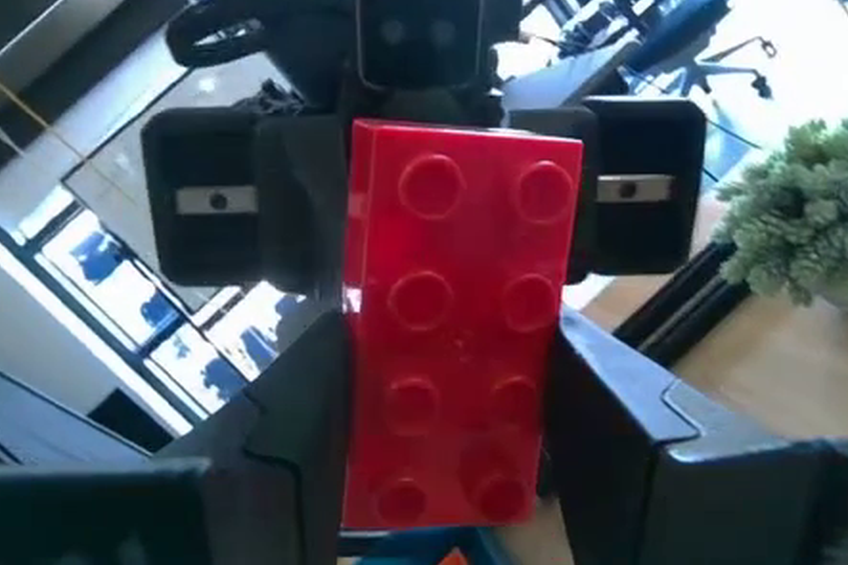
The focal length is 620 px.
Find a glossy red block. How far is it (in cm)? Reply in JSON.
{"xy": [464, 192], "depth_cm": 8.9}
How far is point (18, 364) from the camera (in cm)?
315.7
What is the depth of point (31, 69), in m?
3.12
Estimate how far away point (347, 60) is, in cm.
21.2
